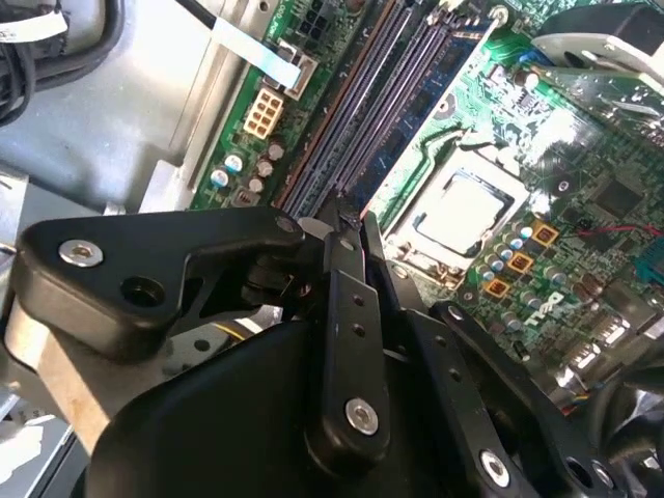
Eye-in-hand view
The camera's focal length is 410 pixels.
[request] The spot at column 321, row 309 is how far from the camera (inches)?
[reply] 3.6
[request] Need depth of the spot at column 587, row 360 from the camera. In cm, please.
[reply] 24.9
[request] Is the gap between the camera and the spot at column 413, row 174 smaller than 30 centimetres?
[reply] Yes.
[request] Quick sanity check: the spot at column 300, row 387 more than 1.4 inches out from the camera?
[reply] Yes.
